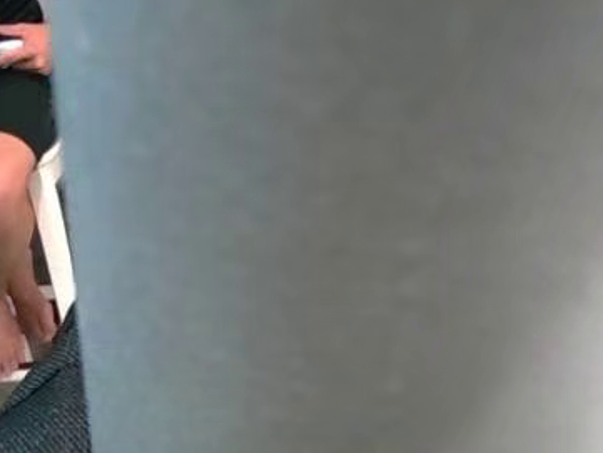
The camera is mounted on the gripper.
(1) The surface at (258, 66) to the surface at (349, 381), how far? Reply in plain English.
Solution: Looks like 2.5 cm.
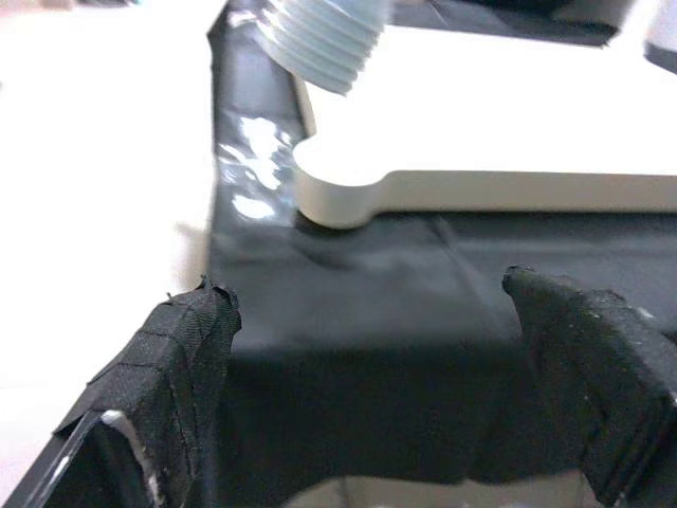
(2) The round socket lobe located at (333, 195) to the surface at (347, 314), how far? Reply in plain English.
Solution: Looks like 7.2 cm.
